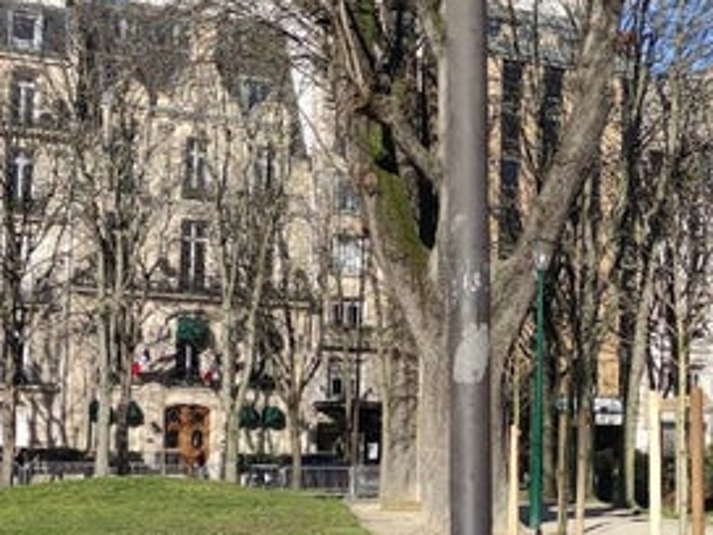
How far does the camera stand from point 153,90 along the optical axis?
3940cm

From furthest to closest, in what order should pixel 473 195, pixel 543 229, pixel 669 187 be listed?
pixel 669 187 > pixel 543 229 > pixel 473 195

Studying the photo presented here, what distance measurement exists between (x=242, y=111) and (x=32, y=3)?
17.8ft

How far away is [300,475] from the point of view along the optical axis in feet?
151

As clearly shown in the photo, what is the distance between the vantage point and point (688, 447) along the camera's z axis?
1174 centimetres

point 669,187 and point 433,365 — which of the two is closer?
point 433,365

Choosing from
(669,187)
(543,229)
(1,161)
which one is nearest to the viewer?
(543,229)

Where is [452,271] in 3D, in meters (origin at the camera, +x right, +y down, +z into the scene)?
(0.29, 0.01, 5.38)

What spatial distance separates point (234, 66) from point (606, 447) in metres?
24.4

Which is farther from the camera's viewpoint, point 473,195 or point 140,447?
point 140,447

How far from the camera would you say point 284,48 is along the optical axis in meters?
26.9

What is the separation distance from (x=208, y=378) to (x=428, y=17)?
131 feet

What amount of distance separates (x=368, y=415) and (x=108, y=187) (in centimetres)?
2158

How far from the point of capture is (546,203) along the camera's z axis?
757 inches

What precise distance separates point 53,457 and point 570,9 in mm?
26218

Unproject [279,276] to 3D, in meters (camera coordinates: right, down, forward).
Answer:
(-2.19, 0.26, 51.03)

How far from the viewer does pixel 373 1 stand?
22.5 metres

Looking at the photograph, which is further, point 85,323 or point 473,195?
point 85,323

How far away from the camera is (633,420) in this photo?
36.3 m

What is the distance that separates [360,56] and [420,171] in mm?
1589

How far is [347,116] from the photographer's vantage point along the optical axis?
22995 millimetres

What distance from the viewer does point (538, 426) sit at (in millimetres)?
20657

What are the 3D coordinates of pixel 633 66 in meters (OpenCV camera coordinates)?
(5.01, -3.64, 31.87)
